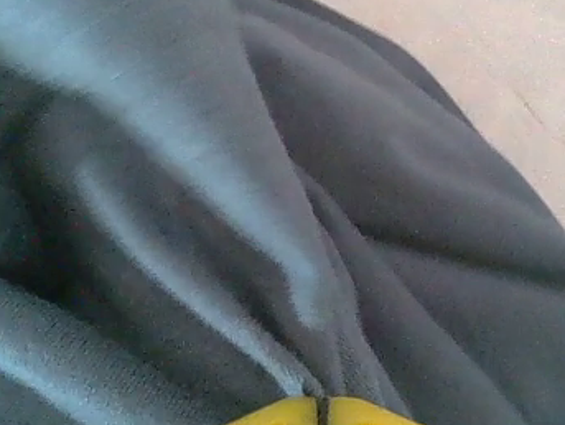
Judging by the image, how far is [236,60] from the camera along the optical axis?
12.0 cm

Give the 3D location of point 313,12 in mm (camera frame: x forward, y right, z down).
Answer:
(217, 11, -68)

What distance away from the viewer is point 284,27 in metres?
0.202

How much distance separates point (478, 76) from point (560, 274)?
0.085 meters

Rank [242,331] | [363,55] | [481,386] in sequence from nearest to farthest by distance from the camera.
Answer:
[242,331], [481,386], [363,55]

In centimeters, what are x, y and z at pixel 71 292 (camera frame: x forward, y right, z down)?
(13.3, -4.2, 1.6)

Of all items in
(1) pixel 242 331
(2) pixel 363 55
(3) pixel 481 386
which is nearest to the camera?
(1) pixel 242 331

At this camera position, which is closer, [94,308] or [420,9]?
[94,308]

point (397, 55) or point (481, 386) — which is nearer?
point (481, 386)

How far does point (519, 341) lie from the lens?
0.513ft

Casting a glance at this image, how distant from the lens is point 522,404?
15.3cm

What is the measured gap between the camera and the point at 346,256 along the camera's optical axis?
157 millimetres

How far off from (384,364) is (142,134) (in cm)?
7.5

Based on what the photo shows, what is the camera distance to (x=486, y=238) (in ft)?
0.537

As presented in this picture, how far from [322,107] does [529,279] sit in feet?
0.230

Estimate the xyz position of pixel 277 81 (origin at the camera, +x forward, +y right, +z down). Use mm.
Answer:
(177, -1, -36)

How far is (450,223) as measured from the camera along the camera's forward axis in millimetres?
165

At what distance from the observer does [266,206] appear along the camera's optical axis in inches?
4.47

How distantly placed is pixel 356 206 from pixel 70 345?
8.0 centimetres

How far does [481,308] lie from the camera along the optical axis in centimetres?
15.8

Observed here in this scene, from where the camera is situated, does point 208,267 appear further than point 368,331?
No

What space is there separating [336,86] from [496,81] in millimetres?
73
